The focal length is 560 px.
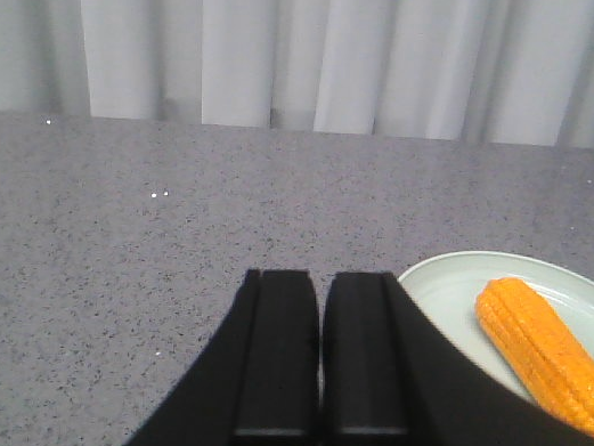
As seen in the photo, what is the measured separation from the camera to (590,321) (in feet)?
1.382

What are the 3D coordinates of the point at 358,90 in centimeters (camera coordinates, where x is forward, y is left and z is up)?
(68.4, -7.7, 16.5)

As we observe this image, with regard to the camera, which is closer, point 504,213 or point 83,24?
point 504,213

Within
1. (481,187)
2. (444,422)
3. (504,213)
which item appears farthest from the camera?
(481,187)

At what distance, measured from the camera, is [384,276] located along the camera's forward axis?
11.3 cm

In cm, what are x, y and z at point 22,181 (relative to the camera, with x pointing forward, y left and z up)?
(56.9, 27.1, 4.1)

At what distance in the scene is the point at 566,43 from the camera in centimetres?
62.7

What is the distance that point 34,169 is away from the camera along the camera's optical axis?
0.592 meters

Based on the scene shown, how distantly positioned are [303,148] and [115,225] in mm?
250

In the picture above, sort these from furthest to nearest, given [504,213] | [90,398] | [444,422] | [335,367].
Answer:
[504,213] > [90,398] > [335,367] > [444,422]

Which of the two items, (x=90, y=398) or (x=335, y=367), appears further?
(x=90, y=398)

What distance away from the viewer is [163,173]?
1.959ft

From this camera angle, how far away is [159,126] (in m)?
0.701

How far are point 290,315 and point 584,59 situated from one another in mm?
686

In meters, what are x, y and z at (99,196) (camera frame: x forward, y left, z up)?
(0.553, 0.190, 0.026)

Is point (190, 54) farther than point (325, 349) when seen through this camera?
Yes

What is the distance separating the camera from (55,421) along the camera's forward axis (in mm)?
342

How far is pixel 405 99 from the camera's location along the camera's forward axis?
0.700 meters

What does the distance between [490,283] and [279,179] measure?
26.8 centimetres

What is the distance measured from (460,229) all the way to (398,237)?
0.066 metres

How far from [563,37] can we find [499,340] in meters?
0.412

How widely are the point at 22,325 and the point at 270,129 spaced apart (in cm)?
39.5

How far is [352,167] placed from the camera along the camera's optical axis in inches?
25.00
